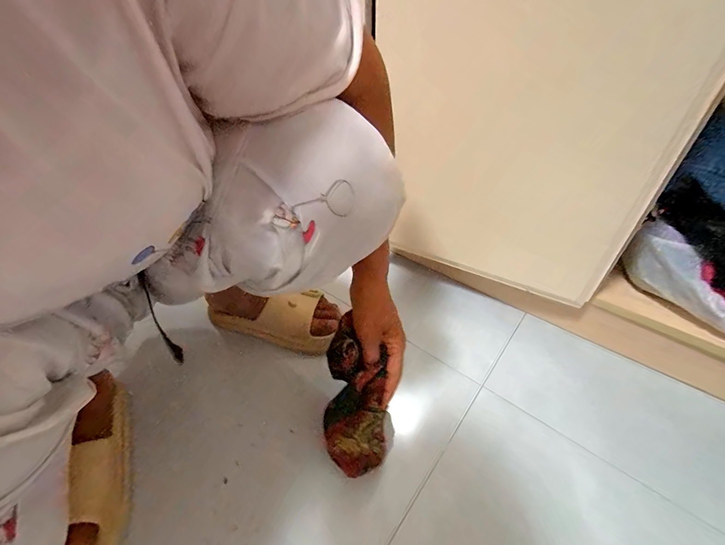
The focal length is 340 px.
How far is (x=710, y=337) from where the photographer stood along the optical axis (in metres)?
0.483

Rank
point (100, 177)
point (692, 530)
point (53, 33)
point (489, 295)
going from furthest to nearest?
point (489, 295) → point (692, 530) → point (100, 177) → point (53, 33)

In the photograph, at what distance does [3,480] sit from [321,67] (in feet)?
1.006

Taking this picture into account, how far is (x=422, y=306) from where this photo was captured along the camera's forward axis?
67.9 cm

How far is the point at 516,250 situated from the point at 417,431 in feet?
1.039

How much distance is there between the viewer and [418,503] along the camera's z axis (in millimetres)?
441

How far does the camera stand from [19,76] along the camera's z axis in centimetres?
13.9

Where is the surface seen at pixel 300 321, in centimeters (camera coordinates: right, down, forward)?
(-10.5, 8.2, 57.9)

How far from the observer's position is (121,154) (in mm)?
181

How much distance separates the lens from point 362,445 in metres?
0.412

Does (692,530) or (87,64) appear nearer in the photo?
(87,64)

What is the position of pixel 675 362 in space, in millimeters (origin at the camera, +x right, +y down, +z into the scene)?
(480, 138, 529)

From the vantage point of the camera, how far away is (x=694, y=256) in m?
0.482

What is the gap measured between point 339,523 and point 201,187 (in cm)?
41.2

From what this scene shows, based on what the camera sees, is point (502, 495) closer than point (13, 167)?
No

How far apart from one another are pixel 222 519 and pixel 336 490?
13.8 centimetres

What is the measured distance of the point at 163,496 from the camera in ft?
1.373

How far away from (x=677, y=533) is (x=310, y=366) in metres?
0.513

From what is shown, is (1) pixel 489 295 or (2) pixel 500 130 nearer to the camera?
(2) pixel 500 130

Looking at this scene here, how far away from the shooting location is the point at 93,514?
0.377m

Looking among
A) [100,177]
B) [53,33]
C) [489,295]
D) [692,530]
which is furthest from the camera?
[489,295]

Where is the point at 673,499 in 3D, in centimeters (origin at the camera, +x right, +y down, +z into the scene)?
(39.4, 28.7, 43.8)

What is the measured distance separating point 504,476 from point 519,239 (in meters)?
0.338
